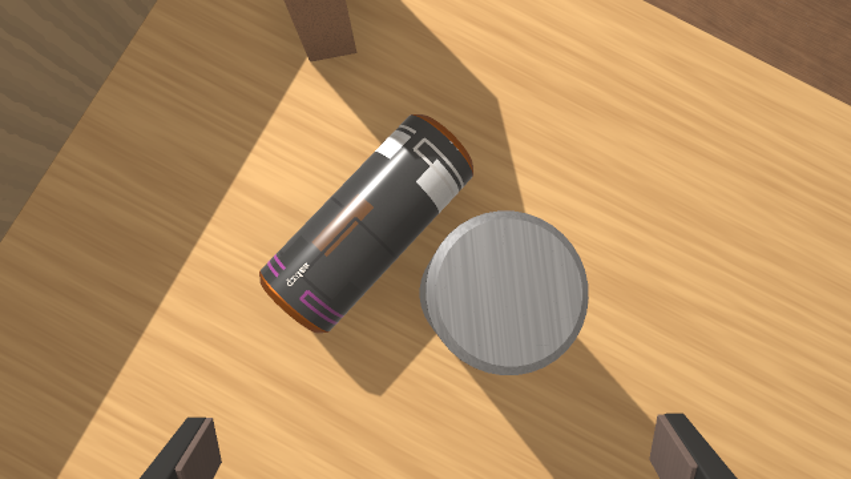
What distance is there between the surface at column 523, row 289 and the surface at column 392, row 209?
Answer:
9.9 centimetres.
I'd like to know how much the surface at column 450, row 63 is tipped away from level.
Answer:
0 degrees.
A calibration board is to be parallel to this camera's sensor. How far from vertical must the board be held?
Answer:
83 degrees.
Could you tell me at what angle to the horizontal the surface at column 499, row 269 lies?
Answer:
0 degrees.
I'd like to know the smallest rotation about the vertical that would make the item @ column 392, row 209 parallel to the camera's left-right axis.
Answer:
48 degrees.
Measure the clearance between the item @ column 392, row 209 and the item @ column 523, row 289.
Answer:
1.5 centimetres.
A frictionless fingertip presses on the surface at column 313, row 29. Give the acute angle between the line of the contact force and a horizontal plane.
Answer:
0 degrees.
